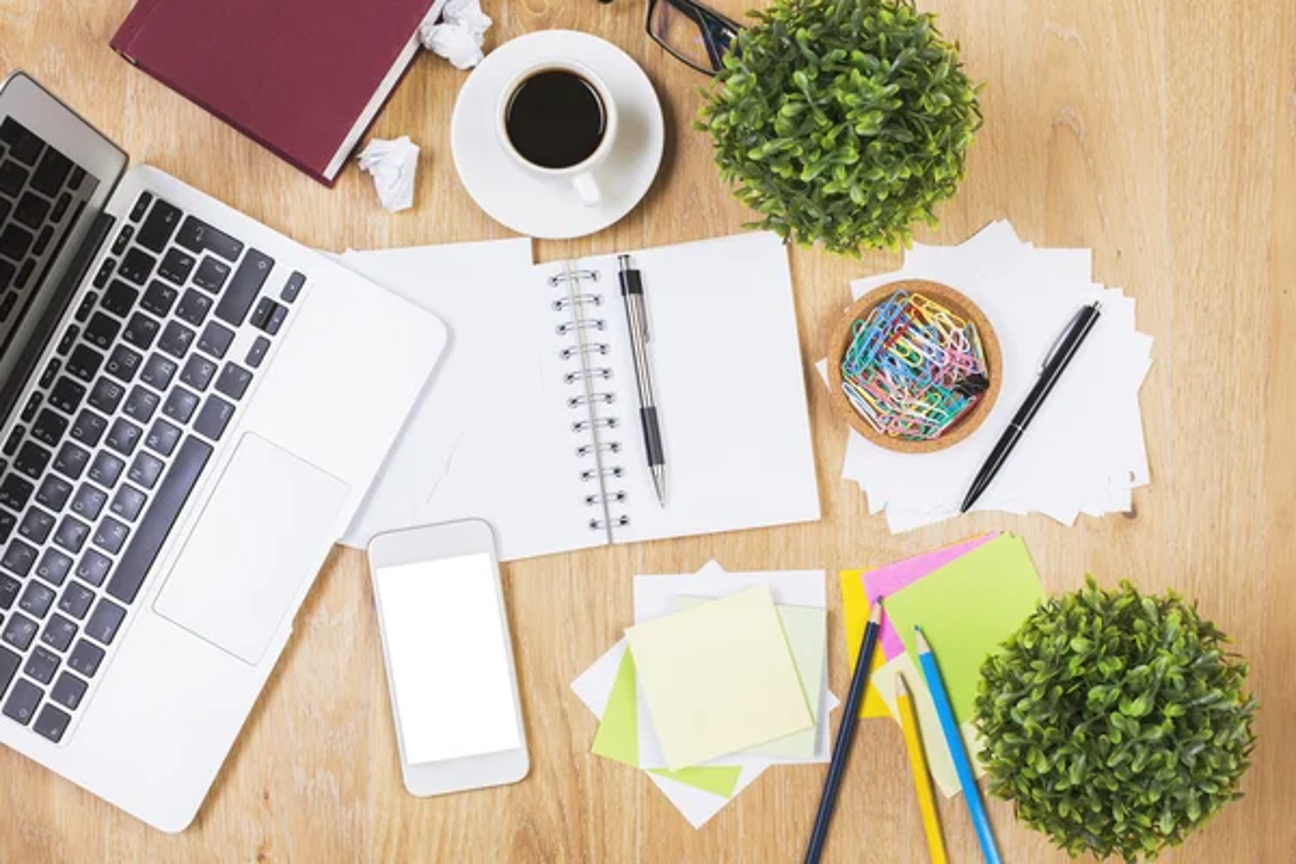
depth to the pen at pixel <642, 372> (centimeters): 96.8
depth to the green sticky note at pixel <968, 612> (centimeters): 96.3
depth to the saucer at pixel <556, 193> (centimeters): 95.4
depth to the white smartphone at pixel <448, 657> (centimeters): 96.4
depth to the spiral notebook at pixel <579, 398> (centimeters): 97.2
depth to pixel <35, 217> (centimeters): 90.9
